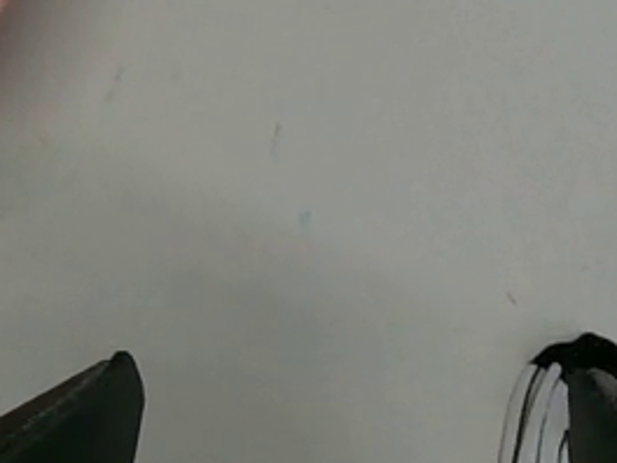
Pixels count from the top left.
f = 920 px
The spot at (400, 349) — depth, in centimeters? 36.7 cm
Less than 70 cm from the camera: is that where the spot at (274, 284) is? Yes
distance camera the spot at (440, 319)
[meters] 0.379 m
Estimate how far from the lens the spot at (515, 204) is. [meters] 0.416 m
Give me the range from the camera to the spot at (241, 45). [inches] 14.6 in
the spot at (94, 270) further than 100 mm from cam Yes
